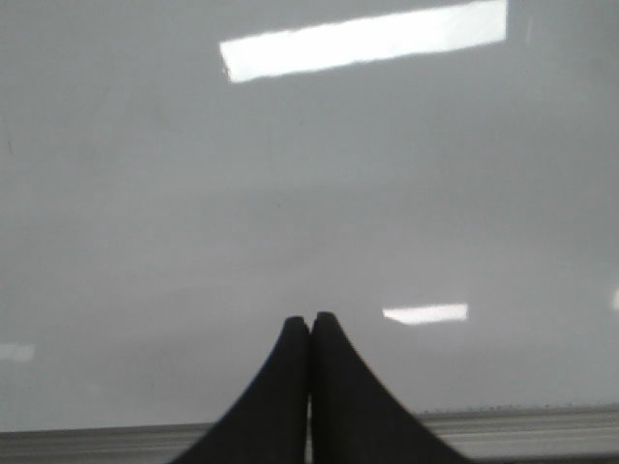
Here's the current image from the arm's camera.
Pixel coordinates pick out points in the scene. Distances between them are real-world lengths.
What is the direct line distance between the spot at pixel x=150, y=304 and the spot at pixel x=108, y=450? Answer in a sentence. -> distance from the spot at pixel x=150, y=304 to the spot at pixel x=108, y=450 is roughly 7 centimeters
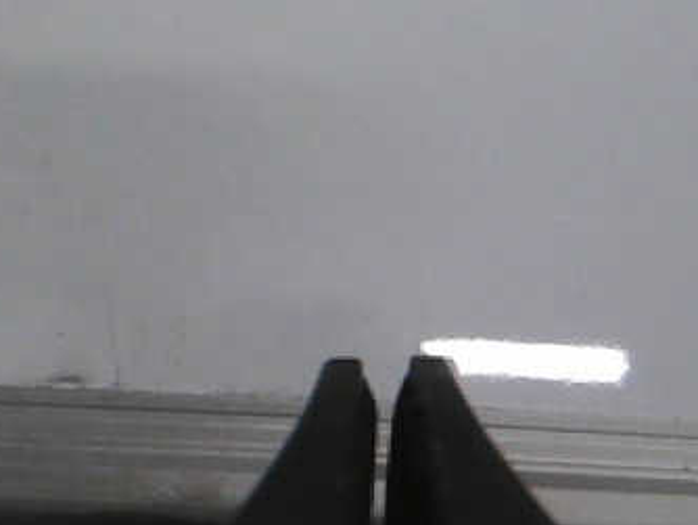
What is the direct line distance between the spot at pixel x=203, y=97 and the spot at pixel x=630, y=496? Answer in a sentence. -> distance from the spot at pixel x=203, y=97 to the spot at pixel x=630, y=496 is roughly 10 centimeters
